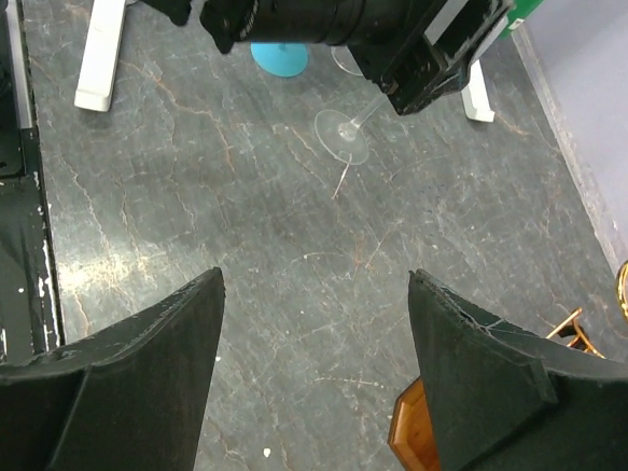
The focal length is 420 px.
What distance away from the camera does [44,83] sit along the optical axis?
429mm

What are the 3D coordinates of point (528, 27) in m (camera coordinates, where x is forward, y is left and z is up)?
(0.687, -0.357, 0.346)

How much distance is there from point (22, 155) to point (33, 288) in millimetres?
127

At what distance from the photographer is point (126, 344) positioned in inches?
3.27

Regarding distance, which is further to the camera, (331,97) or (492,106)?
(492,106)

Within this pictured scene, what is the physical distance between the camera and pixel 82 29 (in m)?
0.459

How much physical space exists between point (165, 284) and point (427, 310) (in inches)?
13.22

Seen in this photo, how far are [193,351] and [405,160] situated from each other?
47.9 centimetres

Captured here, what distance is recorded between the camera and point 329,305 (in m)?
0.453

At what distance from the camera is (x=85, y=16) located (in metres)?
0.465

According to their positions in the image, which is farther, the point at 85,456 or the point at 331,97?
the point at 331,97

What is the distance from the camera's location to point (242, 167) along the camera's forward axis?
47.0cm

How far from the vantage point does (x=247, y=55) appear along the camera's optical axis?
51.8 cm

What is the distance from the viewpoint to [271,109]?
0.505 meters

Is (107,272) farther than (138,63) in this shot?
No

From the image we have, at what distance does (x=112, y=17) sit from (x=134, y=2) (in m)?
0.054

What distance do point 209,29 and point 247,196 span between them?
0.791ft

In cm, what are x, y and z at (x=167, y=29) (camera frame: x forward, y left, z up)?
(49.3, 17.2, 24.2)

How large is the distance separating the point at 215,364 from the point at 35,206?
22.4 cm

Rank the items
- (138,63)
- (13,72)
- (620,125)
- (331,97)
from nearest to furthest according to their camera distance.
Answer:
1. (13,72)
2. (138,63)
3. (331,97)
4. (620,125)

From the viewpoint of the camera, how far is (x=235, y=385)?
0.399 meters

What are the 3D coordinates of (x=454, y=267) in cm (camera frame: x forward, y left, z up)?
(52.0, -17.4, -4.0)

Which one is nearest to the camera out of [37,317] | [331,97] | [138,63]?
[37,317]
